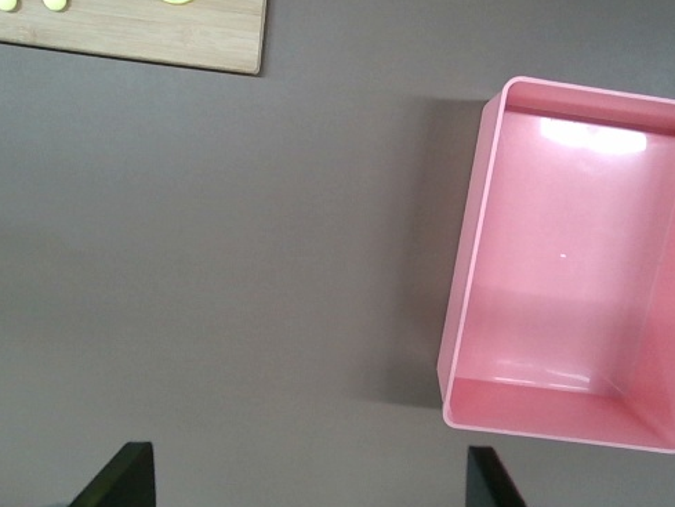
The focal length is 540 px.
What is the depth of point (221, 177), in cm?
55.6
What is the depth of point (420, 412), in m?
0.61
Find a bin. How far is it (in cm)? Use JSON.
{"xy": [583, 260], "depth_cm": 57.4}
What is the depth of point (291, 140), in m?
0.55
